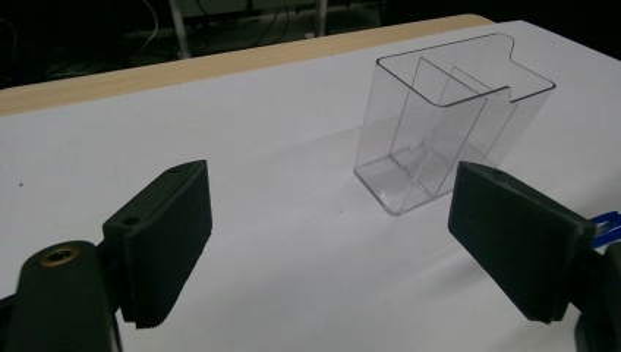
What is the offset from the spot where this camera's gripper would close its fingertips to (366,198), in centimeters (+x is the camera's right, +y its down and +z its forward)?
(3.6, 1.1, 14.6)

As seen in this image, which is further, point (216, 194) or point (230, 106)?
point (230, 106)

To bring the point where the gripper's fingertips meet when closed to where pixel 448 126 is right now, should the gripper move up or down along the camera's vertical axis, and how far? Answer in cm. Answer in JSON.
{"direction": "up", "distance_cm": 3.7}

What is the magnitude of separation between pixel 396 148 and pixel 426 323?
11.2 cm

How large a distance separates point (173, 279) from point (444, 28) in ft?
2.05

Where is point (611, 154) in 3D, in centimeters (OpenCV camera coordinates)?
(30.1, -2.2, 31.6)

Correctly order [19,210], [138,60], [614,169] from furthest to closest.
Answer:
[138,60] > [614,169] > [19,210]

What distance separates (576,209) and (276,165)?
0.26 m

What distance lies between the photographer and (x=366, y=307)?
199 millimetres

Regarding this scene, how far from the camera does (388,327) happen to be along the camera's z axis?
191 millimetres

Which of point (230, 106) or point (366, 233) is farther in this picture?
point (230, 106)

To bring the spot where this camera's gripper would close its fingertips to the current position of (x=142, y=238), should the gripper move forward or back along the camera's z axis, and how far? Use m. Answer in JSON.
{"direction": "back", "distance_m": 0.047}

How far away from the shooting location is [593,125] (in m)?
0.35

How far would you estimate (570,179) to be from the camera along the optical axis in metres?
0.29

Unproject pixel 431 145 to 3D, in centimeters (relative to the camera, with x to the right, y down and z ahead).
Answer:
(7.5, -1.9, 19.6)

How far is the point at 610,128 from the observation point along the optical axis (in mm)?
348

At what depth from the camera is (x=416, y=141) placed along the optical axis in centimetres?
19.6

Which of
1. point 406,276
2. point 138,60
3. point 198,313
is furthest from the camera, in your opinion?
point 138,60

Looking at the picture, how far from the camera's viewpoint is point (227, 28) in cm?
192.5

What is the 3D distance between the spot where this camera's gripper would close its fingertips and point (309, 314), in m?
0.11

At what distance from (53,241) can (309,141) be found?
0.21 metres

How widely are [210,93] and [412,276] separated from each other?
0.28 meters

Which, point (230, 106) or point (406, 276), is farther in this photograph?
point (230, 106)

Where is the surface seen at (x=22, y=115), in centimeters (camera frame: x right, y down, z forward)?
(-28.5, -6.0, 31.2)

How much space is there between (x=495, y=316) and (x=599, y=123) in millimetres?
296

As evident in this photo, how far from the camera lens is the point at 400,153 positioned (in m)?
0.21

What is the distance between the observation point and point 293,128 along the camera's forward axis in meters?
0.32
